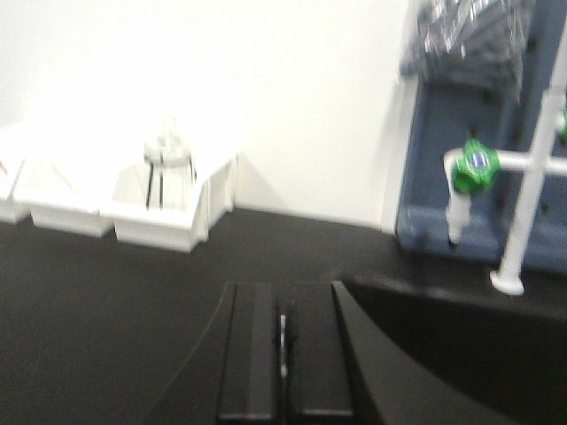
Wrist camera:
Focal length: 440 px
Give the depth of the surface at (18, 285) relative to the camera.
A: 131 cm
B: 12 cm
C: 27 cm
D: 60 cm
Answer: D
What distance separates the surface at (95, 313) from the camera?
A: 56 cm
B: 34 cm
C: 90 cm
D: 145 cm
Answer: A
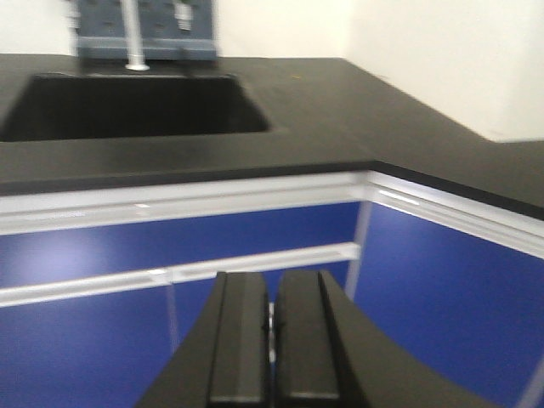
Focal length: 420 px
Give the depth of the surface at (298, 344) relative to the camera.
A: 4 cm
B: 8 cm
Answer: B
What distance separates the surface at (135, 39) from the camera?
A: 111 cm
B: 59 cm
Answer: A
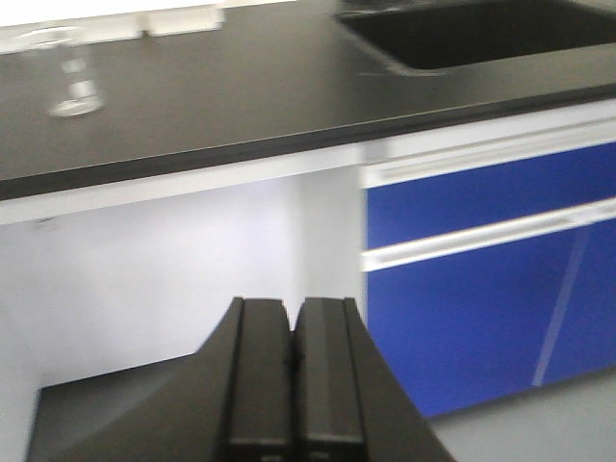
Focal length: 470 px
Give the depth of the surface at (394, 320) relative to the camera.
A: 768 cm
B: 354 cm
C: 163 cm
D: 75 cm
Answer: D
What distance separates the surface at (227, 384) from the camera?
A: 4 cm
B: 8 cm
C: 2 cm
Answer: B
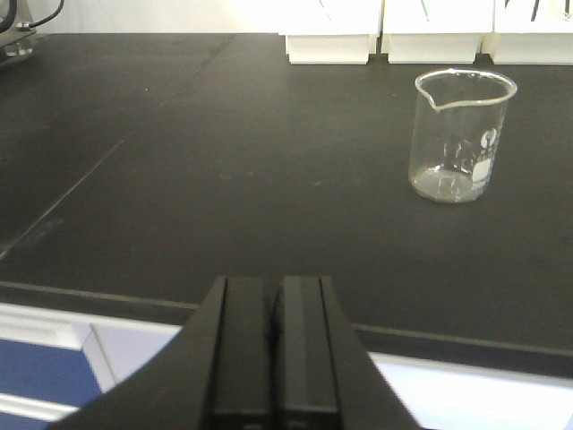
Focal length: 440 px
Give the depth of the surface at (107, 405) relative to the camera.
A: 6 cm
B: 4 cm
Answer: A
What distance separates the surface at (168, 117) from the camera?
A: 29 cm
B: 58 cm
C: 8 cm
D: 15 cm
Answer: B
